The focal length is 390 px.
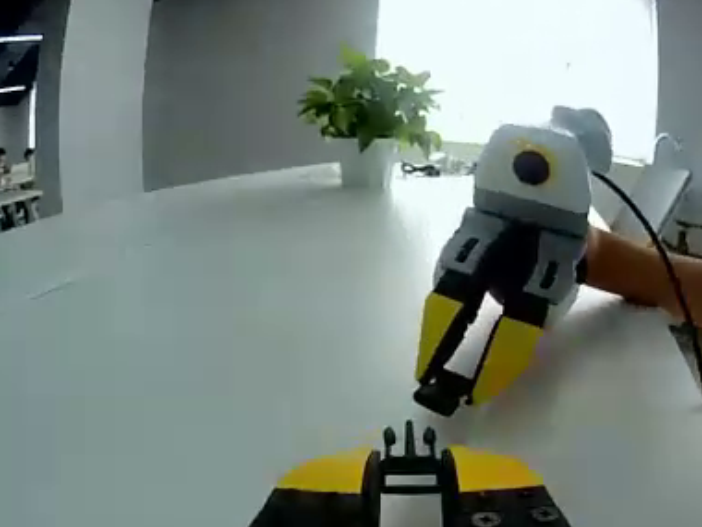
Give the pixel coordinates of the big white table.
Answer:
(67,413)

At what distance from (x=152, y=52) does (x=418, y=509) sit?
418.0 cm

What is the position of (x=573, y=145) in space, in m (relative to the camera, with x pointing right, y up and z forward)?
(0.107, 0.059, 0.163)

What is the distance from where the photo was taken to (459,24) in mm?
2047

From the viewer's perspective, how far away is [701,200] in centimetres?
151.7

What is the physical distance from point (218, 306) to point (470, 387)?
8.38 inches

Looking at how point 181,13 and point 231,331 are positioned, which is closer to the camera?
point 231,331

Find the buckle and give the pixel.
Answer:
(409, 448)

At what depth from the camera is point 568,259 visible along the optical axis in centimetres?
19.5

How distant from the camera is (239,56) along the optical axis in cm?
269.9

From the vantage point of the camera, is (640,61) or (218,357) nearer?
(218,357)

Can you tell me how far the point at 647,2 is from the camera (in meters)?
1.410

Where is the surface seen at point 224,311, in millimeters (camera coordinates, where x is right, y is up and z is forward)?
(-100, -37, 296)

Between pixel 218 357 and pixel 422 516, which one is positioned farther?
pixel 218 357

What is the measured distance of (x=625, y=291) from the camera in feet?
0.966

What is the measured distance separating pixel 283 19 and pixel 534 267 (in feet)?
9.725

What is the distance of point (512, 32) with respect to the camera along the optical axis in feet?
6.256

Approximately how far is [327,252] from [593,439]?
0.343 meters

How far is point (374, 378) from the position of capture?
21.6 cm
